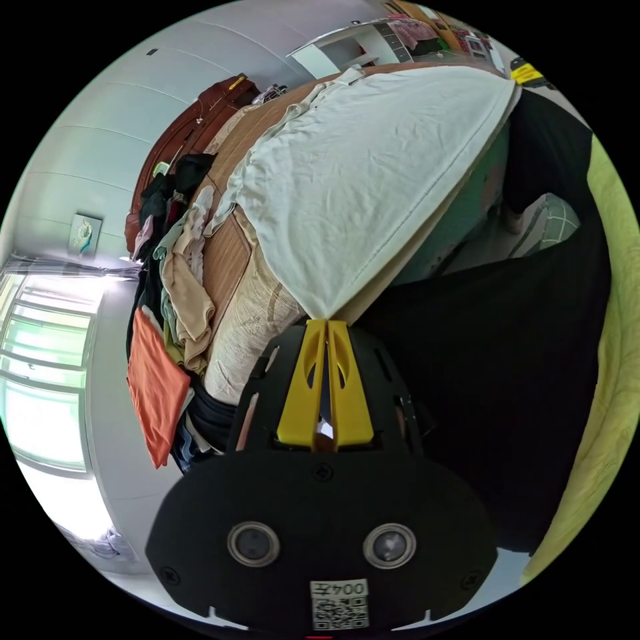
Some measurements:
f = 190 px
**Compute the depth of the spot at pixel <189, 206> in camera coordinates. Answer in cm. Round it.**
Depth: 107 cm.

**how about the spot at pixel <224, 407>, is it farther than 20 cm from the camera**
Yes

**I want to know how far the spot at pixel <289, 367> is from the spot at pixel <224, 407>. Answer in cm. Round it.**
My estimate is 36 cm.

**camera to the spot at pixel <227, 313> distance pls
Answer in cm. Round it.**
The camera is 34 cm from the spot at pixel <227, 313>.

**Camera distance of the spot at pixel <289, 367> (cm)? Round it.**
I'd say 9 cm.

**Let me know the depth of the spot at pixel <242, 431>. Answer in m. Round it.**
0.06 m.

